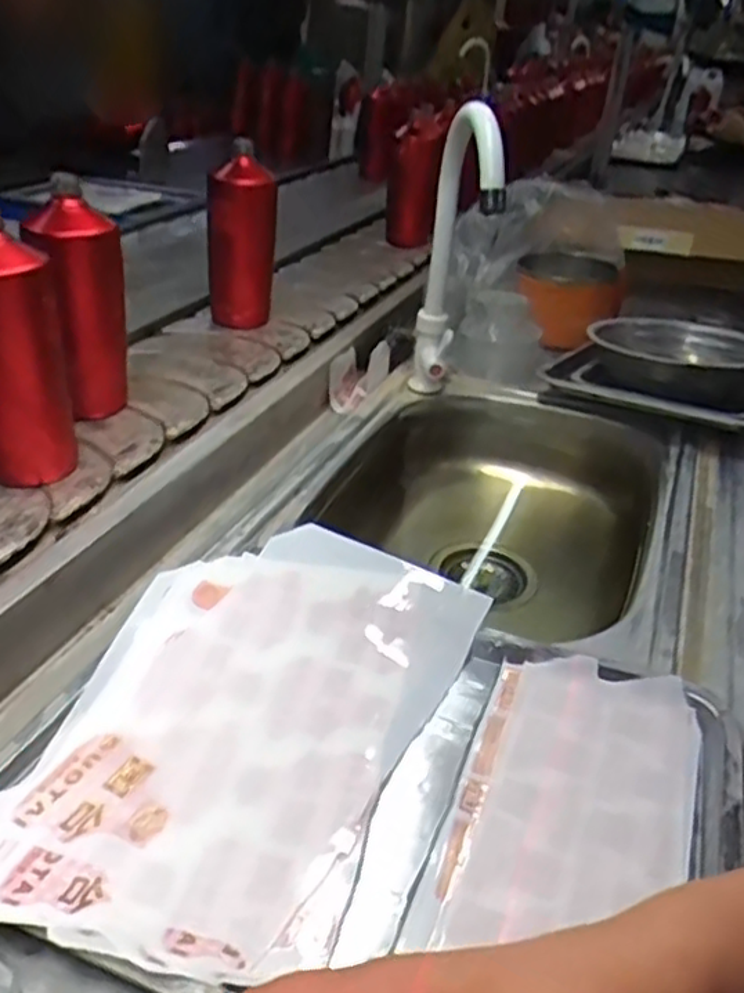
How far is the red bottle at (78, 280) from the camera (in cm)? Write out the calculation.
Endpoints: (53, 175), (122, 409)
Physical size: about 22.7 cm
Size in pixels = sqrt((122 - 53)^2 + (409 - 175)^2) = 244 px
Focal length: about 800 px
Depth = focal length * physical size / size in pixels = 800 * 22.7 / 244 = 74.4 cm
